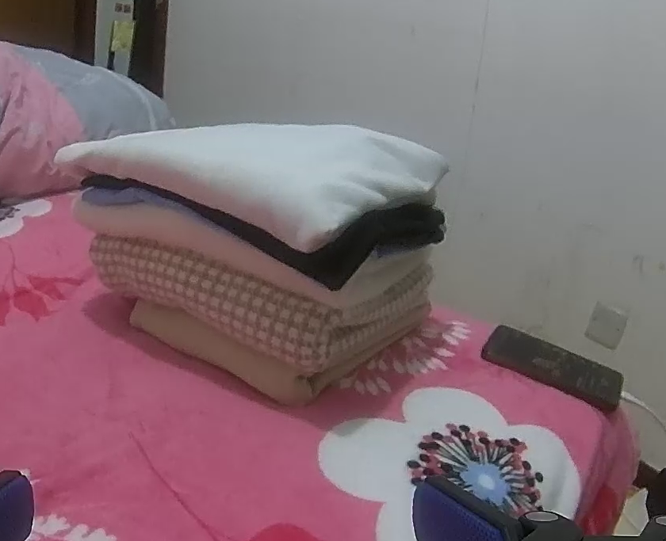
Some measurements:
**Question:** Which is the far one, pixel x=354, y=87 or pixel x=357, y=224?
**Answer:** pixel x=354, y=87

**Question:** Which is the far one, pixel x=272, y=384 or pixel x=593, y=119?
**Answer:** pixel x=593, y=119

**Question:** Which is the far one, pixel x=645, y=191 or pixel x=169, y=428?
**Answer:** pixel x=645, y=191

